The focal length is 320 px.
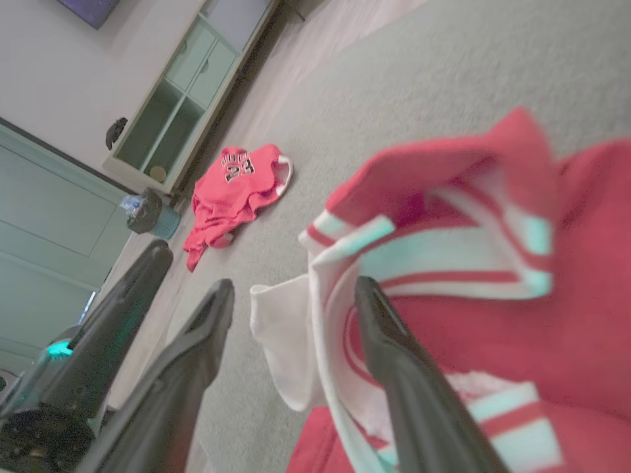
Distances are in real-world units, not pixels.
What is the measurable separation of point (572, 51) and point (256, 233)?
0.861 ft

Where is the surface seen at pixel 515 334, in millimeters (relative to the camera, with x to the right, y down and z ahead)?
(72, 35, 118)

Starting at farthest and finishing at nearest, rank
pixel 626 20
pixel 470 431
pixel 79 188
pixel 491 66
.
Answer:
pixel 79 188 → pixel 491 66 → pixel 626 20 → pixel 470 431

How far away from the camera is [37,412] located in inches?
4.75

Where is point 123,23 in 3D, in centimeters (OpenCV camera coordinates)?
(-116.1, -128.9, 192.6)

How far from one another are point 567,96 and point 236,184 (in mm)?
290

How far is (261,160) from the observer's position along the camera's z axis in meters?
0.363

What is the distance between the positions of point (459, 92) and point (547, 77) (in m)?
0.049

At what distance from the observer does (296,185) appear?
0.308m

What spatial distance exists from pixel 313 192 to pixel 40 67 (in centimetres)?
229.3

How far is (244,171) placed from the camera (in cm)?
38.0

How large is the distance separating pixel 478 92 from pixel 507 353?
0.150 meters

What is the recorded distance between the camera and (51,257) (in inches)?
97.05

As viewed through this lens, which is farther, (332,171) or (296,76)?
(296,76)

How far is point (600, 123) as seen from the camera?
13.9 cm

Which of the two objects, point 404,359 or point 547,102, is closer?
point 404,359

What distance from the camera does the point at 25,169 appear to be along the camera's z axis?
227.6 centimetres

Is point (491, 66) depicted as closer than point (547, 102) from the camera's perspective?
No

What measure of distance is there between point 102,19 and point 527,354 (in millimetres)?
2488

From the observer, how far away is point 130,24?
1.948 meters

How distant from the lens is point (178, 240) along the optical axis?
5.964 feet

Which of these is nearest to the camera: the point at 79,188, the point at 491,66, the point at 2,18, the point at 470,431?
the point at 470,431

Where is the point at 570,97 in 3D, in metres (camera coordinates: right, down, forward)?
(0.114, -0.062, 0.155)
